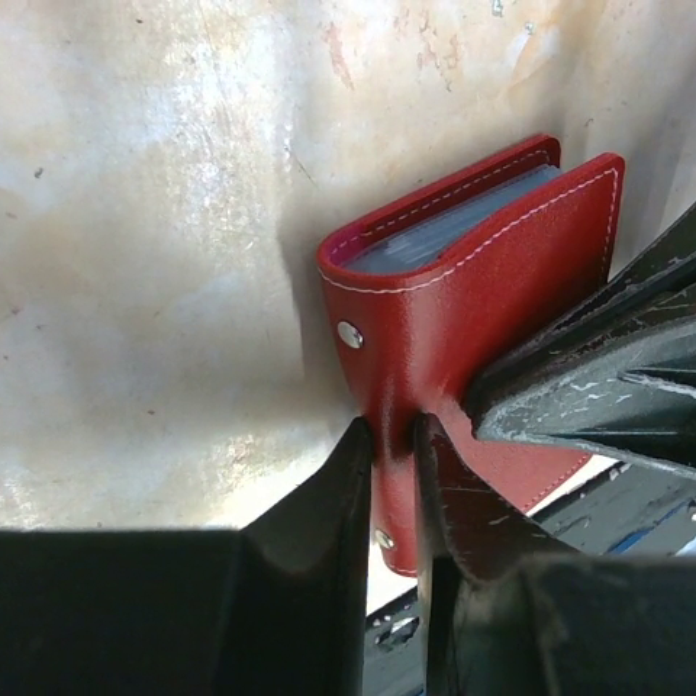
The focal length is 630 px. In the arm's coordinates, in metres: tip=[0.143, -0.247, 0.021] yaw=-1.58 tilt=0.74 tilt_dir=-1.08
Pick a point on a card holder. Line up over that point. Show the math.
Card holder: pixel (425, 319)
Where the gripper would land: (366, 406)
Error right in the picture ~ -0.001 m
Error up in the picture ~ 0.034 m
Picture right, in the arm's axes = (cos(yaw), sin(yaw)) = (cos(-1.58), sin(-1.58)) = (-0.009, -1.000)
Picture up, in the arm's axes = (-sin(yaw), cos(yaw)) = (1.000, -0.009)
Move = error right * picture right + error up * picture up = -0.001 * (-0.009, -1.000) + 0.034 * (1.000, -0.009) = (0.034, 0.001) m
New position = tip + move = (0.143, -0.247) + (0.034, 0.001) = (0.177, -0.246) m
Length of the move = sqrt(0.034**2 + 0.001**2) = 0.034 m
Already lined up (within 0.02 m)? 0.034 >= 0.02, so no
